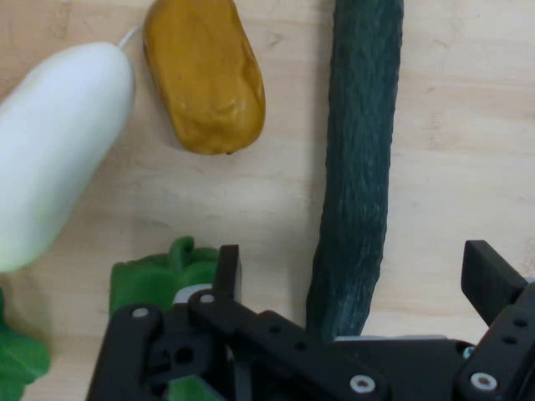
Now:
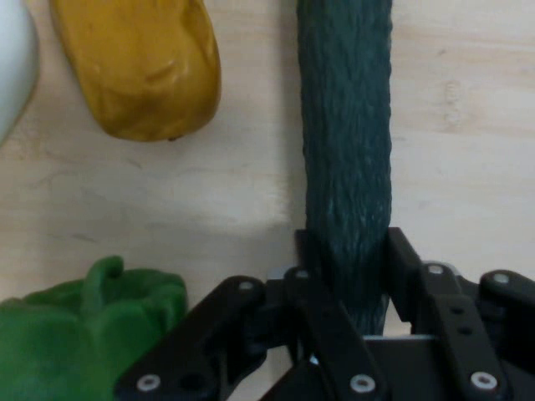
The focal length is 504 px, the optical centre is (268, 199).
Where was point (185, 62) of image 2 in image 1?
[243, 100]
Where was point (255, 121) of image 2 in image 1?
[288, 140]
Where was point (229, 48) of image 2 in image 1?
[270, 86]
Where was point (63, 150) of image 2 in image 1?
[148, 160]
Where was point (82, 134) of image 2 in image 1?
[162, 149]
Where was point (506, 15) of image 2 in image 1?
[481, 61]
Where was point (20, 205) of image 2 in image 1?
[117, 199]
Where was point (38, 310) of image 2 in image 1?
[145, 268]
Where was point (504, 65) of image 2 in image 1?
[478, 99]
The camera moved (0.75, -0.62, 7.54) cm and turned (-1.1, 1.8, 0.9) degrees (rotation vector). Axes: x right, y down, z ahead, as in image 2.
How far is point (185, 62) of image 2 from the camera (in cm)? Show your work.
Match in image 1: (243, 100)
Lens distortion: small
With the camera's turn undone = (243, 100) rotated by (1.1, -1.8, -0.9) degrees = (225, 90)
Shift in x = 225 − 185 = 40 px
Pixels from centre = 225 − 268 = -43 px
Depth = (focal length × move right − pixels from centre × move ahead) / shift = (504 × 0.75 − (-43) × 7.54) / 40 = (378 − (-324.22)) / 40 = 702.22 / 40 = 17.6 cm
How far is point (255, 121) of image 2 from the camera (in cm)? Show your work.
Match in image 1: (288, 140)
Lens distortion: small
With the camera's turn undone = (288, 140) rotated by (1.1, -1.8, -0.9) degrees = (271, 130)
Shift in x = 271 − 255 = 16 px
Pixels from centre = 271 − 268 = 3 px
Depth = (focal length × move right − pixels from centre × move ahead) / shift = (504 × 0.75 − 3 × 7.54) / 16 = (378 − 22.62) / 16 = 355.38 / 16 = 22.2 cm
